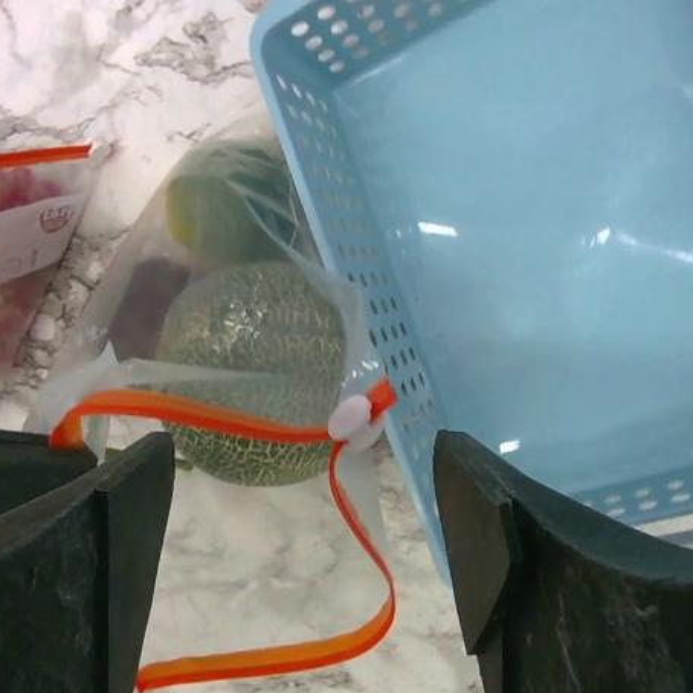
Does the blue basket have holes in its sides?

Yes, rows of them.

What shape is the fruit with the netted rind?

It is round, like a ball.

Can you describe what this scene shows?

A clear zip bag with an orange seal lies open on a marbled surface, with a netted melon and other produce-like items inside. A light blue plastic basket sits to the right, and part of another bag with reddish contents shows at the left edge. Dark gripper fingers reach in from the bottom.

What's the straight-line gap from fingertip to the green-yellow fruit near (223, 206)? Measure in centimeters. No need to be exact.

16 cm.

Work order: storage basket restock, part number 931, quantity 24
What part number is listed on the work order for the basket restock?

Part number 931

